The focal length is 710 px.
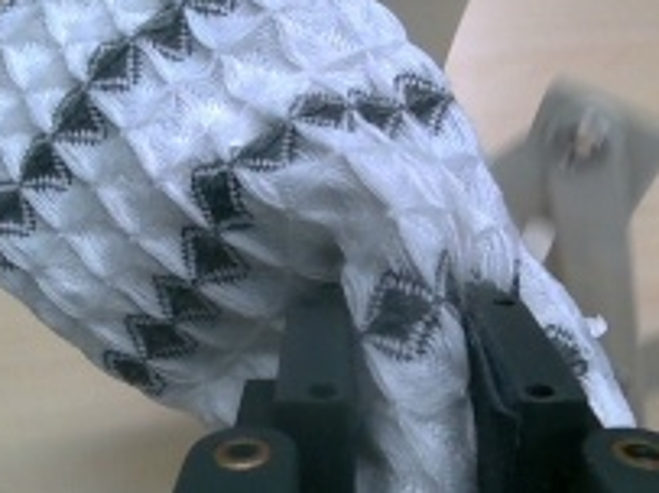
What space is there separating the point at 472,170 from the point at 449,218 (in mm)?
12

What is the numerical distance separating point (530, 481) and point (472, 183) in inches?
1.69

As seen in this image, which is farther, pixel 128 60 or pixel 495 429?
pixel 128 60

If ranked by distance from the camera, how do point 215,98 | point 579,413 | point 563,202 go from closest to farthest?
1. point 579,413
2. point 215,98
3. point 563,202

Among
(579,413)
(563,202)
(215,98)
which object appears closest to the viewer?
(579,413)

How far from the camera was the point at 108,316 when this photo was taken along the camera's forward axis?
10.1 cm

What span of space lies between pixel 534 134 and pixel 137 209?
0.246ft

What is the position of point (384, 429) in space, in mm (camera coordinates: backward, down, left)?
(-80, 21, -6)

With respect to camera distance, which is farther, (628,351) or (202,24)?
(628,351)

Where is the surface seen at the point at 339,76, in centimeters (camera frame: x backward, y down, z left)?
(-10.0, -2.4, -0.1)

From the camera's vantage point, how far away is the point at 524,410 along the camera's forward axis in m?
0.070

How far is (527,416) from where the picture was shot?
71 mm

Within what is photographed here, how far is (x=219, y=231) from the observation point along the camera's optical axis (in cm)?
9.4

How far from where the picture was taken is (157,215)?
96 mm

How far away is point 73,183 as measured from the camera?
0.100m

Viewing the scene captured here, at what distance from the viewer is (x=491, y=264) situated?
0.093 meters

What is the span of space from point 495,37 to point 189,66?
1.193 ft

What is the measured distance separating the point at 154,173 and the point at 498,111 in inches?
12.34

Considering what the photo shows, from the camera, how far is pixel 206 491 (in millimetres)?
62

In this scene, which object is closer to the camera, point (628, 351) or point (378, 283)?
point (378, 283)

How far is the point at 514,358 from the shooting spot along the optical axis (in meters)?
0.078

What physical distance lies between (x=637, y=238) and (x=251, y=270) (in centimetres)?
27.7

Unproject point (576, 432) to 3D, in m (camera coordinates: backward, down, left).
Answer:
(-0.071, 0.019, -0.026)
